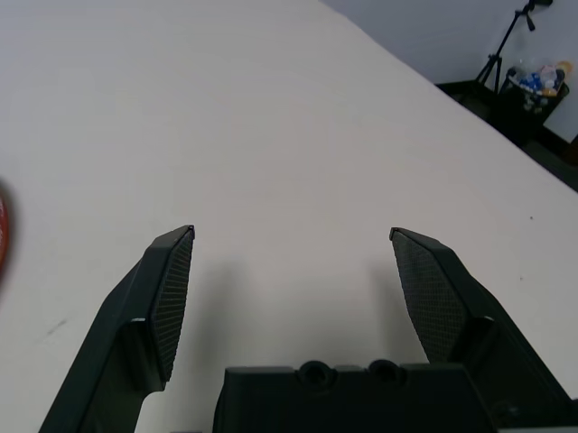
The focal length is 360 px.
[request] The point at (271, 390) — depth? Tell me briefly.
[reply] Maybe 61mm.
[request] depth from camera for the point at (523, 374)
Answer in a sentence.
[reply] The depth is 73mm.
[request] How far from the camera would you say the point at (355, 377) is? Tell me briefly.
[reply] 63mm, roughly.
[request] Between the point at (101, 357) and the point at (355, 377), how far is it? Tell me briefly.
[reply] Looks like 48mm.
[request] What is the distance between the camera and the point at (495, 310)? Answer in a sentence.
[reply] I'd estimate 84mm.
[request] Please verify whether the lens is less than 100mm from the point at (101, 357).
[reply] yes
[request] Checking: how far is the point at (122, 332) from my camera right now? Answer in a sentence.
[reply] It's roughly 75mm from the lens.
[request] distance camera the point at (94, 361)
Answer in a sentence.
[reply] The point at (94, 361) sits about 67mm away.
